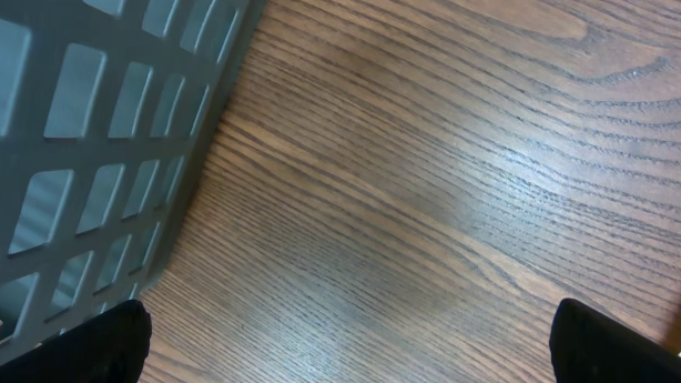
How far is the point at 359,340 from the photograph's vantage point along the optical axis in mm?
219

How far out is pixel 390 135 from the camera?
20.4cm

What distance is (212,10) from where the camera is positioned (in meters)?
0.146

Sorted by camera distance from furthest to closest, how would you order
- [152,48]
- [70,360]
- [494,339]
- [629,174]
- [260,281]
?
[260,281] > [494,339] > [629,174] > [152,48] > [70,360]

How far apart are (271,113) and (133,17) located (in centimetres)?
10.9

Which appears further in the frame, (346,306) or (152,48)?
(346,306)

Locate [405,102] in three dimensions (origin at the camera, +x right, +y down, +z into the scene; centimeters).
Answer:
(3.6, -4.9, 20.0)

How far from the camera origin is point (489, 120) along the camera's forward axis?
0.193 meters

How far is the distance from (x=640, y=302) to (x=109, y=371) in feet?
0.784

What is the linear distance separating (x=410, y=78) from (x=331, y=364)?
178 millimetres

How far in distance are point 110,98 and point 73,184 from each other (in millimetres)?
30

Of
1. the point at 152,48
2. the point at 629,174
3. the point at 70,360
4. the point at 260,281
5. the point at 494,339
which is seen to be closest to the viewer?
the point at 70,360

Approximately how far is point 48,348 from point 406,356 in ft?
0.612

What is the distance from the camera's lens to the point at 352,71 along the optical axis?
0.204 meters

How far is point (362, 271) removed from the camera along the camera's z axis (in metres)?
0.215

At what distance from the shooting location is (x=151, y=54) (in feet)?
0.401

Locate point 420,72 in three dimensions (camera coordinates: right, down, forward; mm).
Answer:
(44, -65, 197)

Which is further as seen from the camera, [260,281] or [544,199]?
[260,281]

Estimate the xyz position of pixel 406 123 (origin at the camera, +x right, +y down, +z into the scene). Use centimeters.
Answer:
(3.7, -3.8, 20.1)

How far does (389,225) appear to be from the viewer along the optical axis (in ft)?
0.685

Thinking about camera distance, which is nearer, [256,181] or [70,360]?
[70,360]

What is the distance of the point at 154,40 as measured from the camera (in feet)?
0.396

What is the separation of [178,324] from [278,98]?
0.165 m
